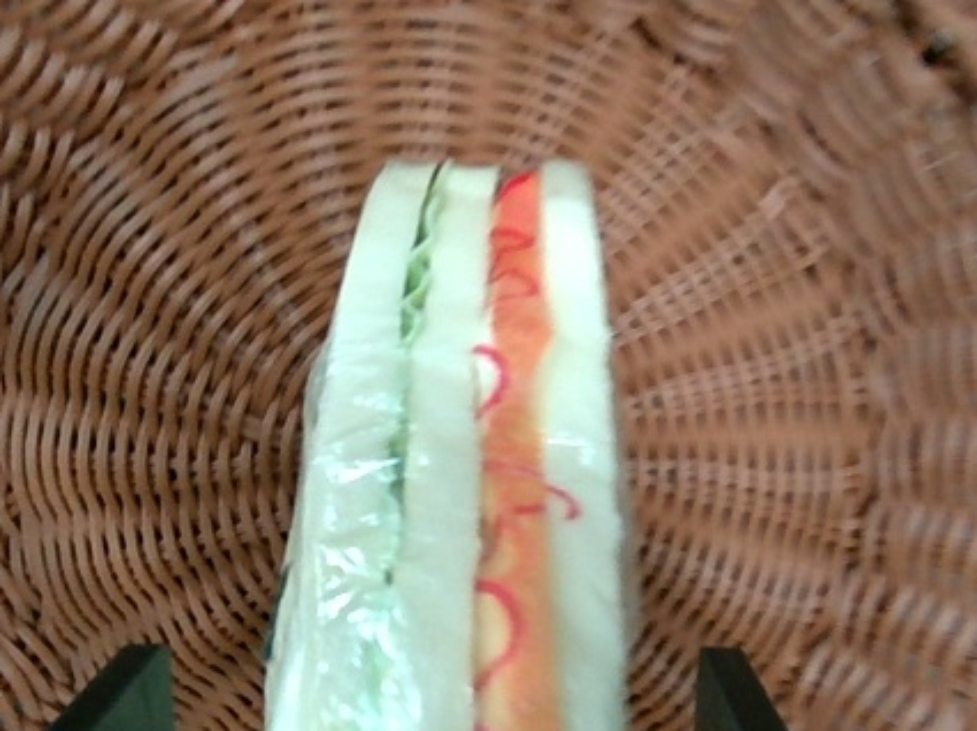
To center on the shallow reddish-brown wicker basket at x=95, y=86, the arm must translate left.
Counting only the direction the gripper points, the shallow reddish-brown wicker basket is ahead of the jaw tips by 6 cm.
